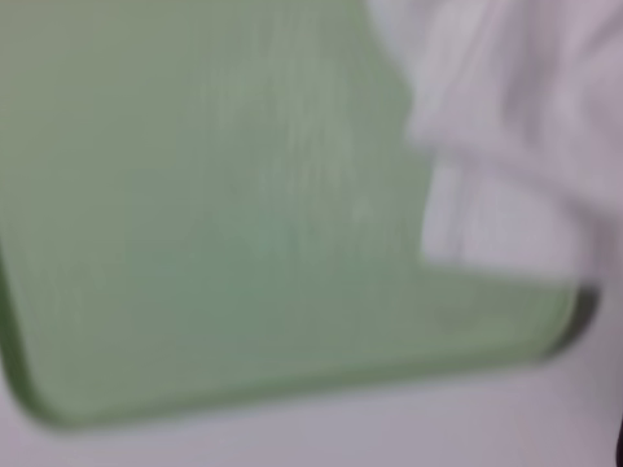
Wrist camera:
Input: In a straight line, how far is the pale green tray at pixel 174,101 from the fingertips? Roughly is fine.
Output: 23 cm
